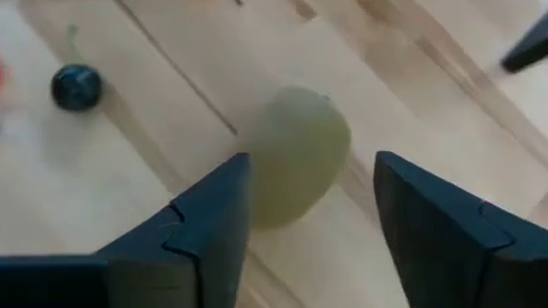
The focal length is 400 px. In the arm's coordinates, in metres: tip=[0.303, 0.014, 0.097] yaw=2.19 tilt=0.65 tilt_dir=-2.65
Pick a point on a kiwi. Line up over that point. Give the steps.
Kiwi: at (295, 156)
Going straight down, the gripper lands at: (288, 195)
Gap right in the picture ≈ 0.002 m
Gap up in the picture ≈ 0.017 m
Picture right, in the arm's axes = (cos(yaw), sin(yaw)) = (cos(2.19), sin(2.19)) = (-0.580, 0.814)
Picture up, in the arm's axes = (-sin(yaw), cos(yaw)) = (-0.814, -0.580)
Move = gap right × picture right + gap up × picture up = 0.002 × (-0.580, 0.814) + 0.017 × (-0.814, -0.580) = (-0.015, -0.008) m
Target = tip + move = (0.303, 0.014) + (-0.015, -0.008) = (0.288, 0.006) m
Distance to move = √((-0.015)² + (-0.008)²) = 0.017 m
Lined up before moving (within 0.02 m)? 0.017 < 0.02, so yes
